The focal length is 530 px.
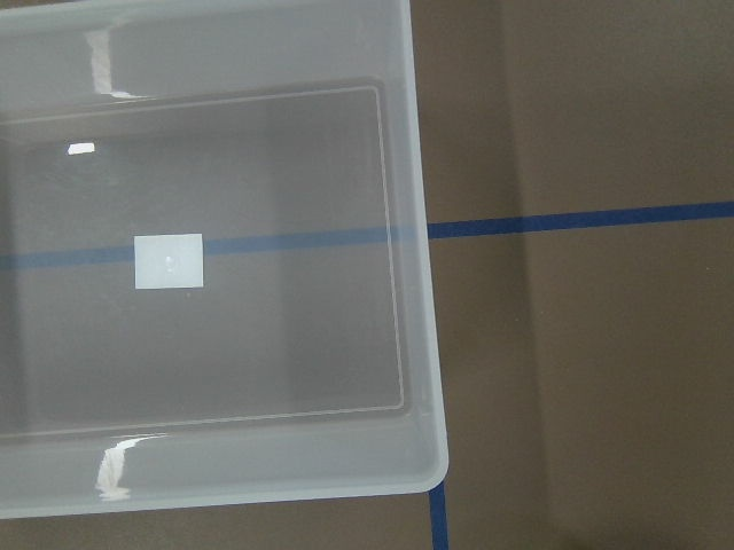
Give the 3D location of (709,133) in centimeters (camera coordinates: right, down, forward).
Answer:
(21.7, -9.2, 33.8)

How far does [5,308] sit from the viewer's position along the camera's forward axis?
0.35 meters

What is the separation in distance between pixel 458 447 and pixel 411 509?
4.9cm

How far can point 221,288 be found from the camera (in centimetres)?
34.5

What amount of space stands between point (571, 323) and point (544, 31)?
0.19 meters

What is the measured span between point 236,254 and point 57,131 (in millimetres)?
146

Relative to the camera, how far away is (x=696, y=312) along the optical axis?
0.34 m

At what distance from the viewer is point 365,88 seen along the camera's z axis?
0.34 metres

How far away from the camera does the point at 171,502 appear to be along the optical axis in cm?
24.4

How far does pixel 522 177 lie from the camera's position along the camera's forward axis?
13.44 inches

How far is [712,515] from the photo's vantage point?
332mm

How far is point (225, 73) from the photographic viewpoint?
0.33 metres

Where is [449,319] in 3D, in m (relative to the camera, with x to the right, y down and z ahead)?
(0.052, 0.026, 0.341)

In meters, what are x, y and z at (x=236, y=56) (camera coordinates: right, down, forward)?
(-0.076, -0.128, 0.309)

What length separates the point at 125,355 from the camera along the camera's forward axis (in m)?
0.35

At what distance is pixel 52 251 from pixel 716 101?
441 millimetres

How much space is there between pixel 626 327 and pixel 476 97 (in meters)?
0.17

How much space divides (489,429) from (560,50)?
246 mm
